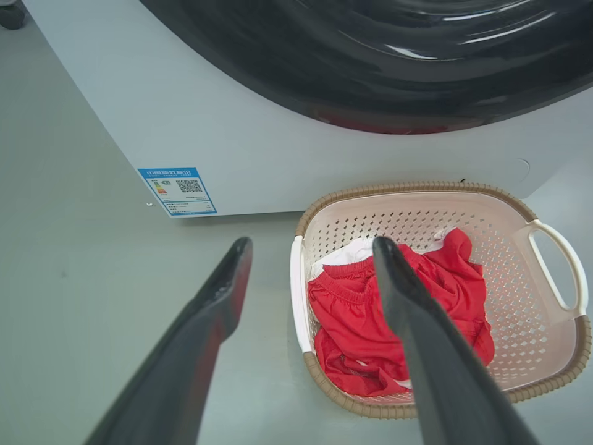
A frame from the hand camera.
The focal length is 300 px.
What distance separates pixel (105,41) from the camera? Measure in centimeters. I'd estimate 25.2 cm.
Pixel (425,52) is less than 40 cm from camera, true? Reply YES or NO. YES
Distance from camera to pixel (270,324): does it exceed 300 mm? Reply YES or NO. YES
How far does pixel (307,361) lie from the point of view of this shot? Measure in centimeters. Close to 26.5 cm.
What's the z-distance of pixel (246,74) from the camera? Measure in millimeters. Its depth is about 253 mm.
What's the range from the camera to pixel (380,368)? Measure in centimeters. Looks like 34.4 cm.
